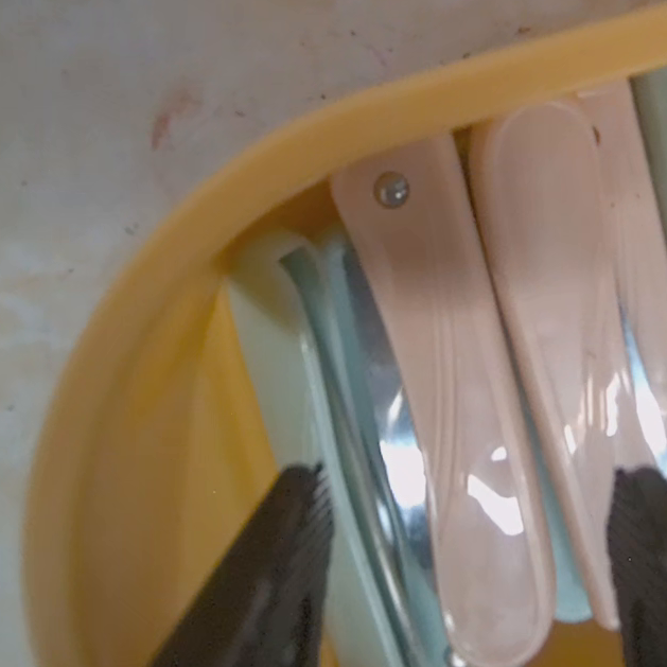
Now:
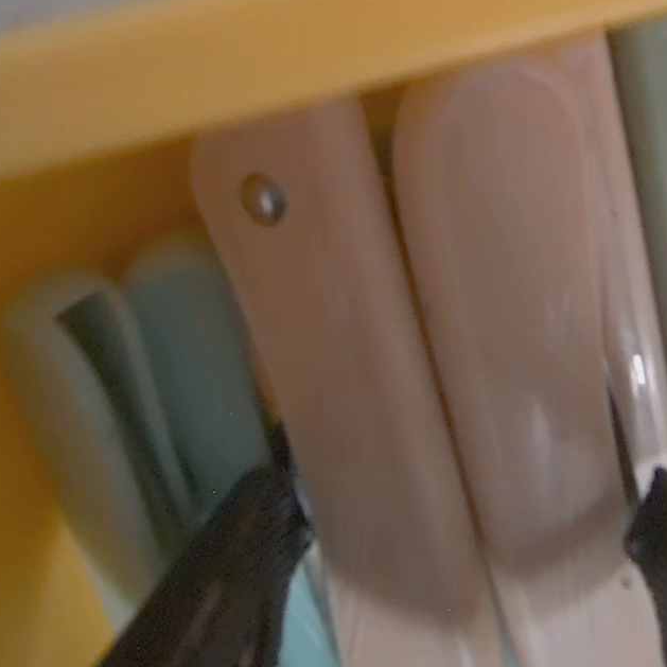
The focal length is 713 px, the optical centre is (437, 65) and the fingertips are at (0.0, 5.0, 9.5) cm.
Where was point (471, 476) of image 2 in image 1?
[526, 386]
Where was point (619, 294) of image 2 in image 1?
[638, 253]
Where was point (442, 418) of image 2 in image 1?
[504, 342]
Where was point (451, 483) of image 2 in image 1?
[512, 392]
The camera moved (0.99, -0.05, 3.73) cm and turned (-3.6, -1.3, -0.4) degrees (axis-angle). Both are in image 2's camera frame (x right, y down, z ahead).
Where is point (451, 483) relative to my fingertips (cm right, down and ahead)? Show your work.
In image 1: (512, 392)
Lens distortion: small
Corrected for the turn = (512, 392) rotated by (3.6, 1.3, 0.4) degrees = (524, 341)
Shift in y = 341 − 483 = -142 px
Pixels from centre = 341 − 65 = 276 px
Depth = (focal length × move down − pixels from centre × move ahead) / shift = (713 × (-0.05) − 276 × 3.73) / (-142) = (-35.65 − 1029.48) / (-142) = -1065.13 / (-142) = 7.5 cm
Right of the camera ≈ 0.1 cm
Down from the camera ≈ 4.1 cm
From the fingertips = (right, down, depth) − fingertips = (0.1, 4.1, 7.5) − (0.0, 5.0, 9.5) = (0.1, -0.9, -2.0) cm
If I closed now, would that point be between the fingertips? maybe
